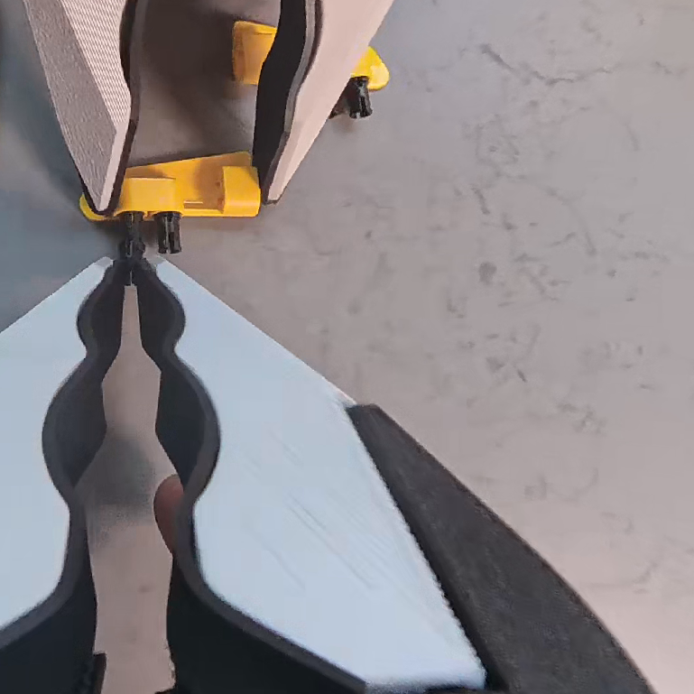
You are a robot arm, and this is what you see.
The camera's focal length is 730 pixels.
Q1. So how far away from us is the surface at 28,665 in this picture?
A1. 6.3 cm.

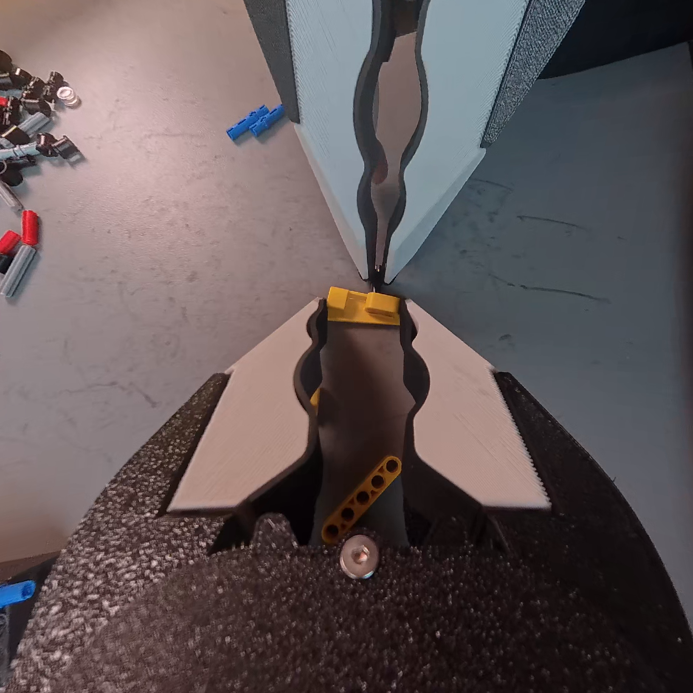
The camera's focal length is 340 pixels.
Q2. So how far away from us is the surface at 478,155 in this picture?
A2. 10.5 cm.

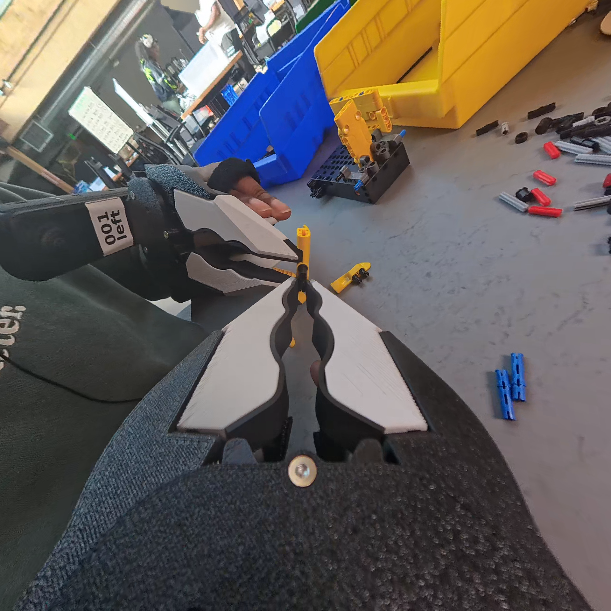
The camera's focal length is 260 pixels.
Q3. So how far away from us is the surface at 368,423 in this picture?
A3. 6.4 cm.

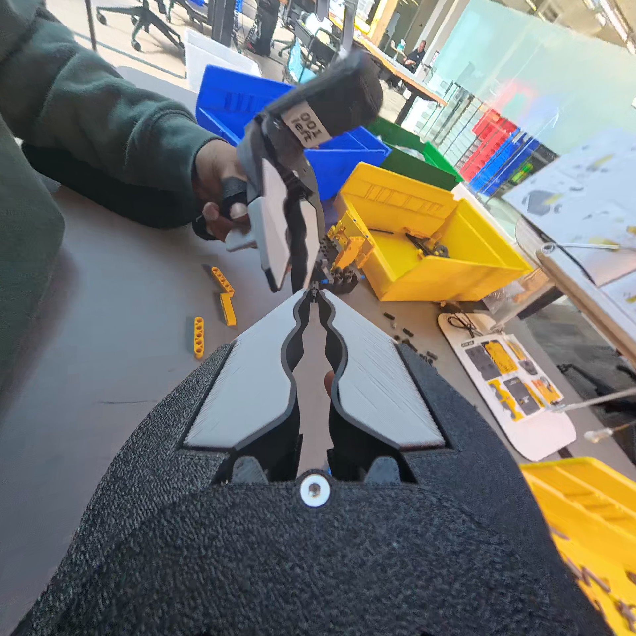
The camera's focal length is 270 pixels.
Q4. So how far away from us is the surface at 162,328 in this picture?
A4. 24.1 cm.

